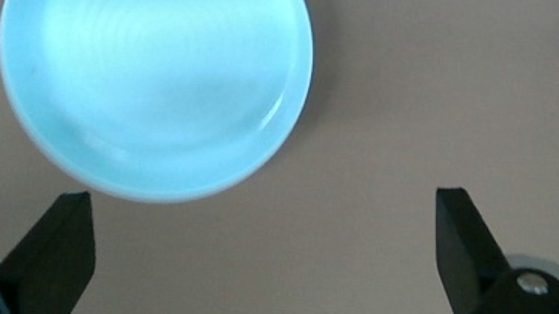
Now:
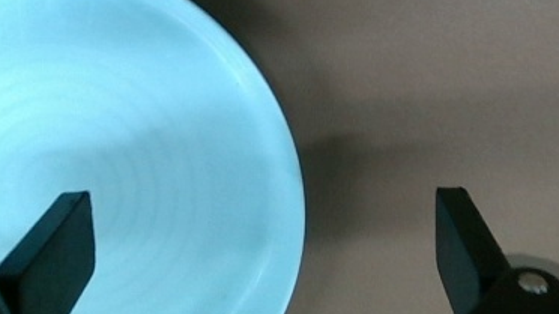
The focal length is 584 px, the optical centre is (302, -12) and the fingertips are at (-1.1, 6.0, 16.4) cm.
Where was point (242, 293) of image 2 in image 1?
[263, 119]
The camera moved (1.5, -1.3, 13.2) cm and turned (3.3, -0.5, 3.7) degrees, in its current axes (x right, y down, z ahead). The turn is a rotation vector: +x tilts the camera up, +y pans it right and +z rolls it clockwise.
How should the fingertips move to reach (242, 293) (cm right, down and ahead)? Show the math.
Same point in image 1: (263, 119)
Lens distortion: small
Corrected for the turn = (263, 119) rotated by (-3.3, 0.5, -3.7) degrees = (277, 157)
Parallax in y = 157 - 293 = -136 px
Pixels from centre = 157 - (-12) = 169 px
Depth = (focal length * move down - pixels from centre * move ahead) / parallax = (584 * (-1.3) - 169 * 13.2) / (-136) = (-759.2 - 2230.8) / (-136) = -2990 / (-136) = 22.0 cm
Right of the camera = (x - centre x) * depth / focal length = (242 - 302) * 22.0 / 584 = -2.3 cm
Down from the camera = (y - centre y) * depth / focal length = (293 - (-12)) * 22.0 / 584 = 11.5 cm
From the fingertips = (right, down, depth) - fingertips = (-2.3, 11.5, 22.0) - (-1.1, 6.0, 16.4) = (-1.2, 5.5, 5.6) cm
If I closed now, would that point be between the fingertips? no
